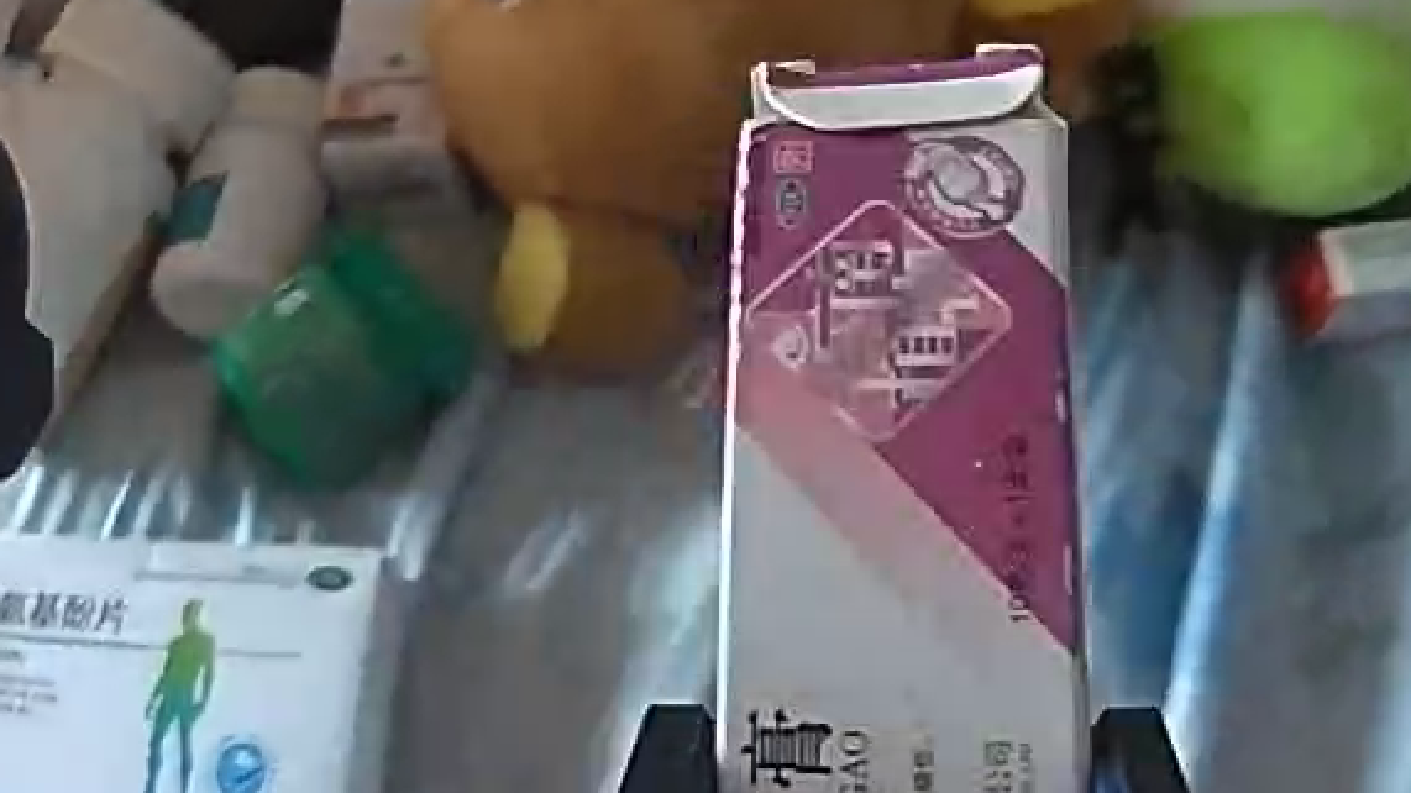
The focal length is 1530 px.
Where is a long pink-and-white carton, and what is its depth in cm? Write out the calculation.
Position in the image: (900, 636)
Edges: (727, 750), (1082, 743)
Size in the image = sqrt((1082 - 727)**2 + (750 - 743)**2) = 355 px
True size ~ 2.7 cm
Depth = focal length * true size / size in the image = 1530 * 2.7 / 355 = 11.6 cm
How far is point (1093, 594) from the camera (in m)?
0.298
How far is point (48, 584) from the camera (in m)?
0.285
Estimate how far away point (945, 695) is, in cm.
11.6
